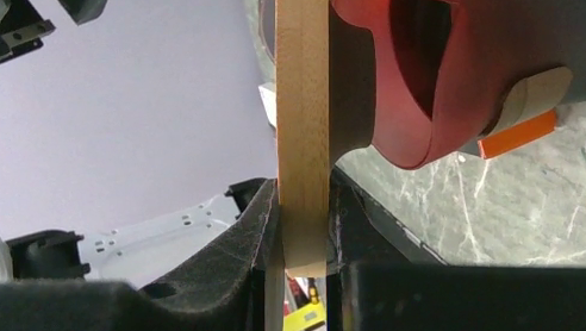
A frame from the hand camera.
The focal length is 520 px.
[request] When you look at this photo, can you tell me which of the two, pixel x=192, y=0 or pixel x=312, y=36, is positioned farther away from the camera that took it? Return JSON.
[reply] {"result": "pixel x=192, y=0"}
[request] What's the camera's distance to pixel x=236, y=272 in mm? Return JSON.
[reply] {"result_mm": 83}
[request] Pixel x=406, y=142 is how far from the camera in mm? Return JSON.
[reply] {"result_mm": 197}
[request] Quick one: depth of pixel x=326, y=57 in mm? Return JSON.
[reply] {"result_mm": 114}
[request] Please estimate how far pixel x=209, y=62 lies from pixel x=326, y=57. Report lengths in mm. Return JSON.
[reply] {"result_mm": 837}
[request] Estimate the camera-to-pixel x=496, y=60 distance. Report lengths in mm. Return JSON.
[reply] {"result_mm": 152}
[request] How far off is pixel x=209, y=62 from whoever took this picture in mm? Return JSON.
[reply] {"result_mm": 921}
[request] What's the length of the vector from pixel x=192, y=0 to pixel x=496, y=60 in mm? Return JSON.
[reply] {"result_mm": 795}
